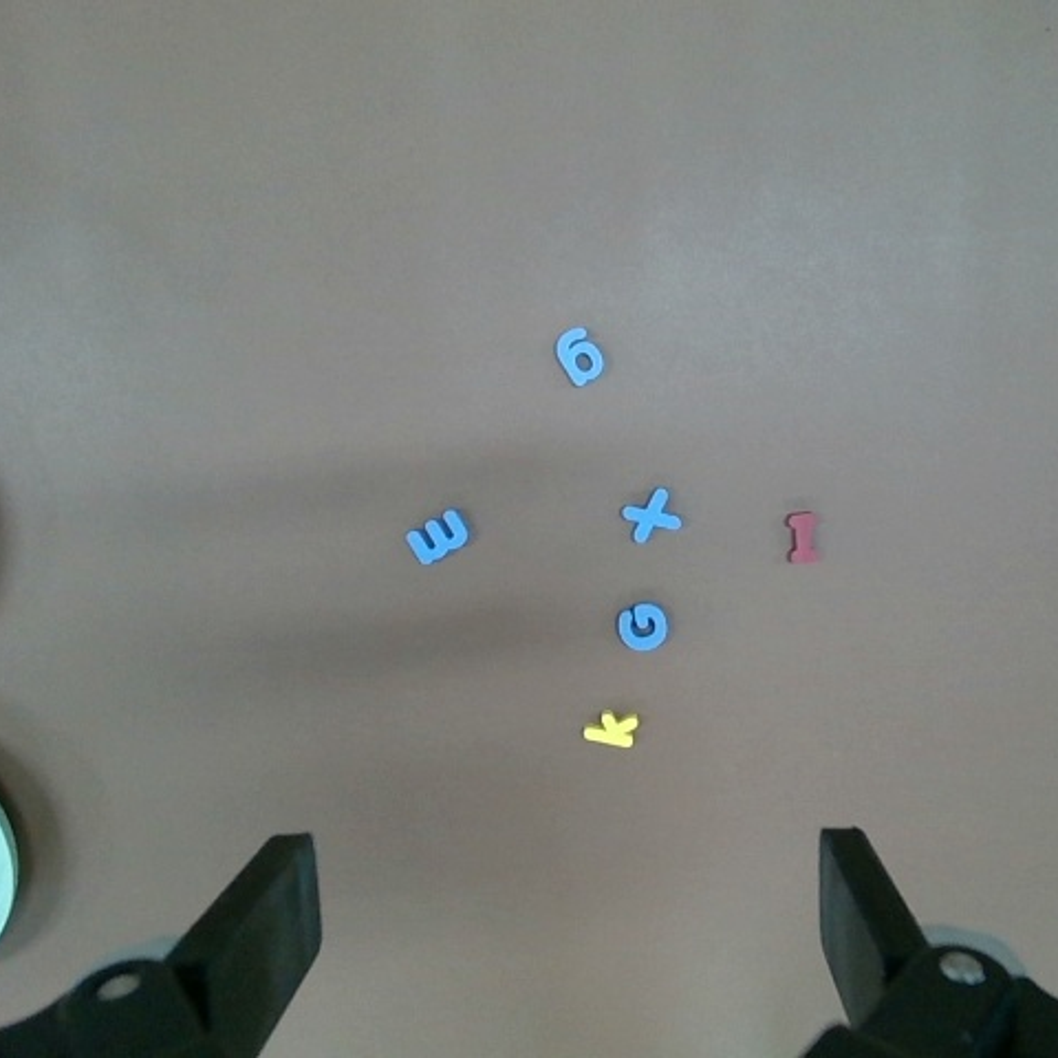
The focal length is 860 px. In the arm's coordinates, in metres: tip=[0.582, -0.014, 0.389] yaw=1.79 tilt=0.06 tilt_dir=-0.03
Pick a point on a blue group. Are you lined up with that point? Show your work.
Blue group: at (653, 516)
Going straight down, the gripper lands at: (613, 517)
Gap right in the image ≈ 0.026 m
Gap up in the image ≈ 0.000 m
Image right, in the arm's axes = (cos(yaw), sin(yaw)) = (cos(1.79), sin(1.79)) = (-0.217, 0.976)
Image up, in the arm's axes = (-sin(yaw), cos(yaw)) = (-0.976, -0.217)
Move = gap right * image right + gap up * image up = 0.026 * (-0.217, 0.976) + 0.000 * (-0.976, -0.217) = (-0.006, 0.025) m
Goal = tip + move = (0.582, -0.014) + (-0.006, 0.025) = (0.576, 0.011) m
Distance to move = sqrt((-0.006)^2 + 0.025^2) = 0.026 m
Lined up (within 0.02 m)? 0.026 >= 0.02, so no
